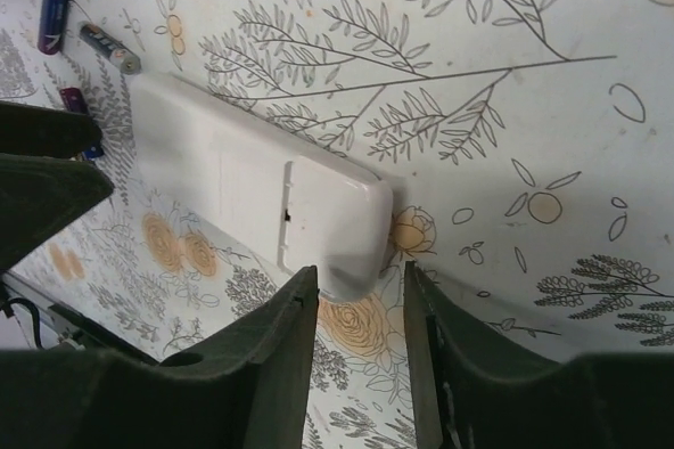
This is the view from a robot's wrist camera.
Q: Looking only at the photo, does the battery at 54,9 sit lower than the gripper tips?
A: no
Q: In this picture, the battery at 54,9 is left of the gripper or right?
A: left
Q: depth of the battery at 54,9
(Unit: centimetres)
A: 23.7
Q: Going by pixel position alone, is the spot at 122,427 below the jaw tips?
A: yes
